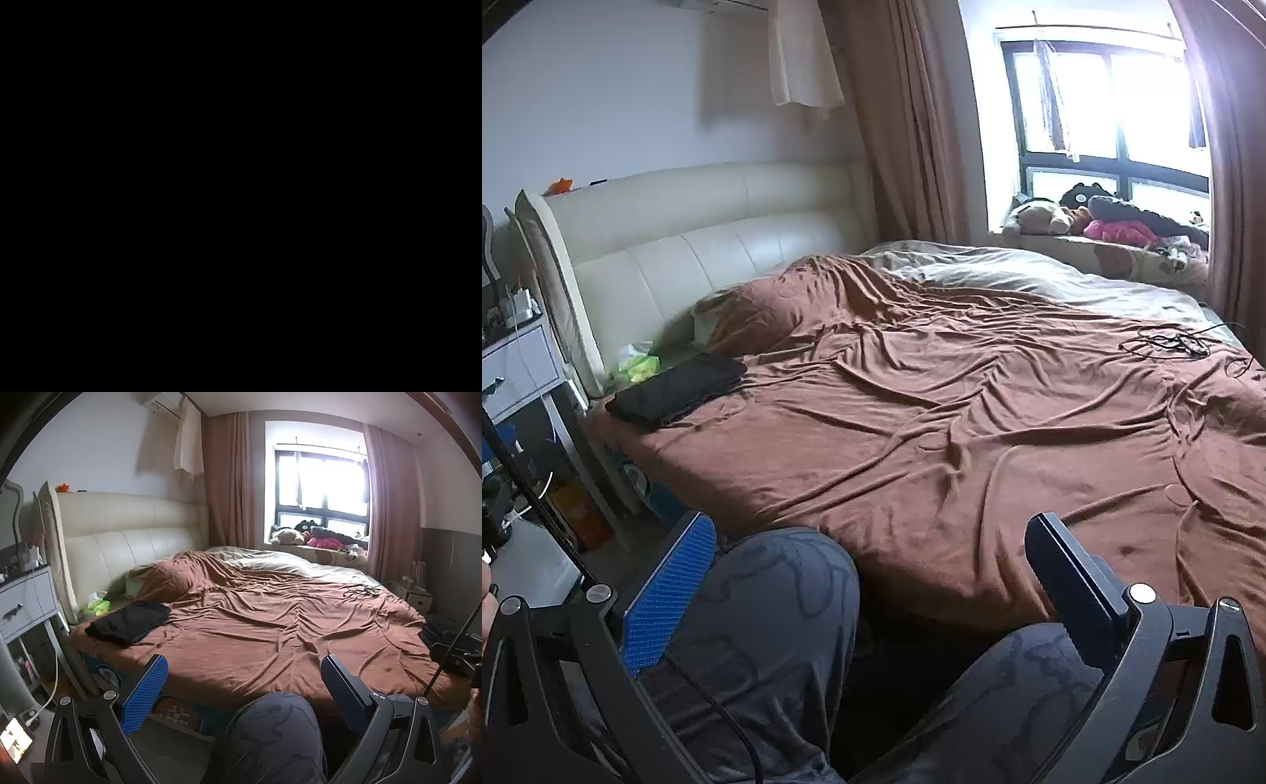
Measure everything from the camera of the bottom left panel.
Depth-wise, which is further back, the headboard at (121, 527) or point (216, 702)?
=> The headboard at (121, 527)
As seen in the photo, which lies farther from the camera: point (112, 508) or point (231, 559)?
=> Point (231, 559)
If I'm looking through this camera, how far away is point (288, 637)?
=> 59.8 cm
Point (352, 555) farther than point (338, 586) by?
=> 61.4 cm
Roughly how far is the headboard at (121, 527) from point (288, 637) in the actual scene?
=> 114.0 cm
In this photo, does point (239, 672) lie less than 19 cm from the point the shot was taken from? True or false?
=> False
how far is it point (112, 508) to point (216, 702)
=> 119.7 cm
